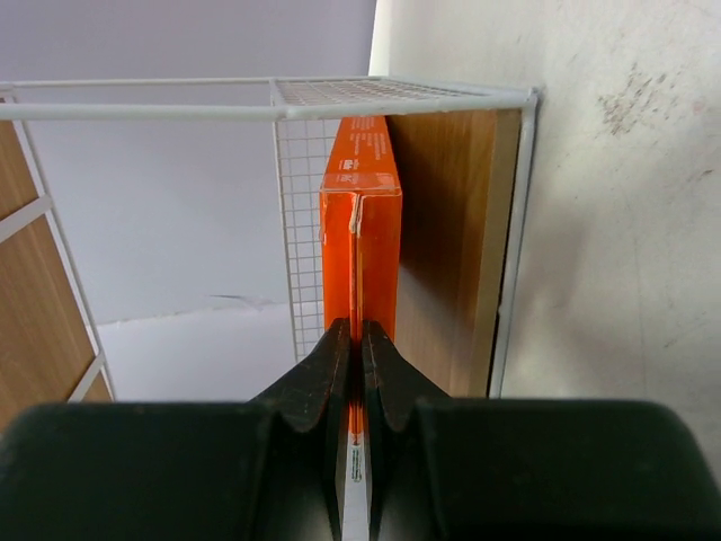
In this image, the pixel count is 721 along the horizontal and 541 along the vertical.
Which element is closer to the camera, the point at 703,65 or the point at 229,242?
the point at 703,65

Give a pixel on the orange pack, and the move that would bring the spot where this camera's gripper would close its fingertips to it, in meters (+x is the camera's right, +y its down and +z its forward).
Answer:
(361, 213), offset (0.004, -0.034, -0.027)

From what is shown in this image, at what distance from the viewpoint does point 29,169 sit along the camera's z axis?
0.280 m

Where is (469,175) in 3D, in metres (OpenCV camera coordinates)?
(0.041, -0.035, 0.165)

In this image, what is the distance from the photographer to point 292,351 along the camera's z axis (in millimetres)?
620

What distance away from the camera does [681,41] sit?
0.089 meters

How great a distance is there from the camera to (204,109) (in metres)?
0.121

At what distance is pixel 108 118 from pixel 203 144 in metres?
0.353

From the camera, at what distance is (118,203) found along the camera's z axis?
0.472m

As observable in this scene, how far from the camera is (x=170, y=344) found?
1.995 feet

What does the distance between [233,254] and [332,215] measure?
0.456m

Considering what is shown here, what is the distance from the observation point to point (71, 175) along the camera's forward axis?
1.445 ft

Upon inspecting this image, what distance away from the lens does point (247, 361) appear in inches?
23.80

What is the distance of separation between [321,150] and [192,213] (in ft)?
0.558

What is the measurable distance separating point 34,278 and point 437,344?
250 mm

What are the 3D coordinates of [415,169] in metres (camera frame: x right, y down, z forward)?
(0.030, -0.052, 0.231)

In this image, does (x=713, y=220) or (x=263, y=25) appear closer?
(x=713, y=220)

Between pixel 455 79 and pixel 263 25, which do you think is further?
pixel 263 25
